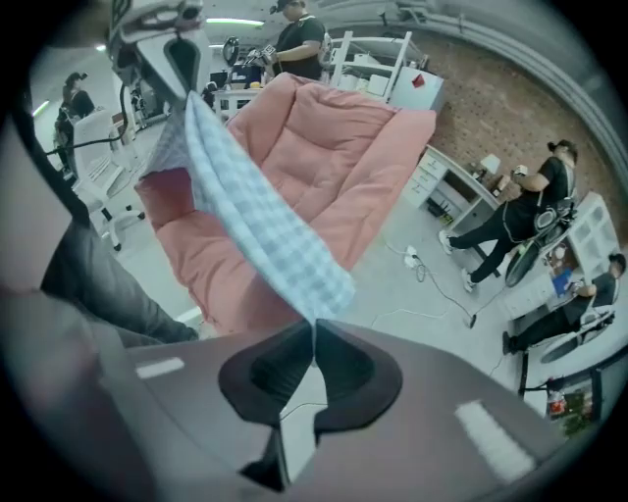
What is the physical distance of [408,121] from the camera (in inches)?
11.62

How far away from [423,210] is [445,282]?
1.093 m

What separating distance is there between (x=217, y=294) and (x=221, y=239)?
0.175 m

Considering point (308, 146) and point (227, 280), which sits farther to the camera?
point (308, 146)

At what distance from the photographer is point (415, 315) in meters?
0.838

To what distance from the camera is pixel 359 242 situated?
0.253m

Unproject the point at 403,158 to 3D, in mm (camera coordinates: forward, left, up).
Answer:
(281, -195, 199)

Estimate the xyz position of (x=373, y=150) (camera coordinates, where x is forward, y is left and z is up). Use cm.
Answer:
(35.4, -15.3, 26.4)

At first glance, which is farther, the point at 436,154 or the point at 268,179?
the point at 436,154

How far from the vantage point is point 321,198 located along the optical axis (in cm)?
46.0

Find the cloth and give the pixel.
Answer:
(262, 231)

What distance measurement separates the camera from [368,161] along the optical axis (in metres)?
0.348

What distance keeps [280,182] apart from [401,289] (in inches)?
39.74

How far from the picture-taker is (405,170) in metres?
0.278

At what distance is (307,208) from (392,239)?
100.4 centimetres

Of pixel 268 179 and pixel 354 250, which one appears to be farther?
pixel 268 179

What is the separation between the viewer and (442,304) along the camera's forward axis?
3.042 ft

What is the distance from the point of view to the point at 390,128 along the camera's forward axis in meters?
0.334
